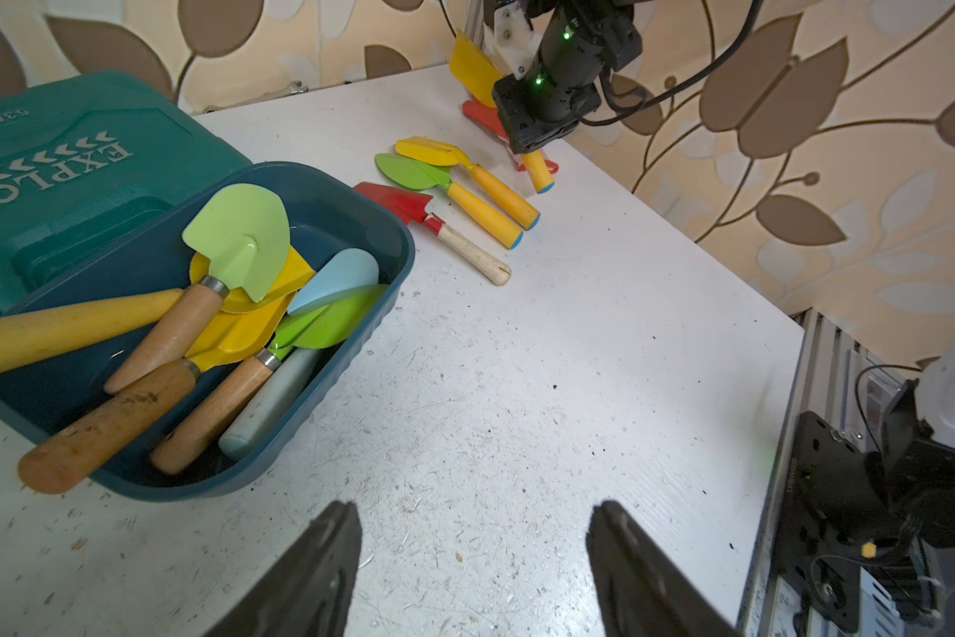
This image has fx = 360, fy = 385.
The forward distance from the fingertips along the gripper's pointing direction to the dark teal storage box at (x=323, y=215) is 11.4 in.
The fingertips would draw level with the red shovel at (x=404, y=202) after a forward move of 13.5 in.
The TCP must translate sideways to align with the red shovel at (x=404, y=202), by 3.1 in to the left.
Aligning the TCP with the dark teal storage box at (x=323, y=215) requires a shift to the left.
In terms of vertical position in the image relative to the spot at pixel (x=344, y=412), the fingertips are further down.
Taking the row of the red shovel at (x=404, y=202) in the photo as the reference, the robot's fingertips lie below it.
